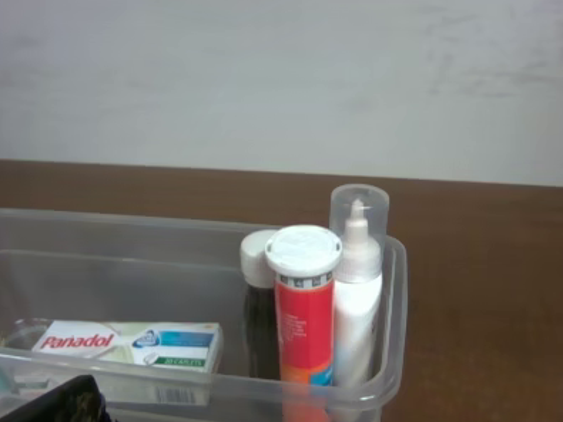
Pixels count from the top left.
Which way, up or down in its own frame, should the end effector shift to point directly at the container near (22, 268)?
It's down.
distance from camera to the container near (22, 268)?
Looks like 353 millimeters.
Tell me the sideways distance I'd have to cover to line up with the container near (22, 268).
Should be 233 millimeters to the left.
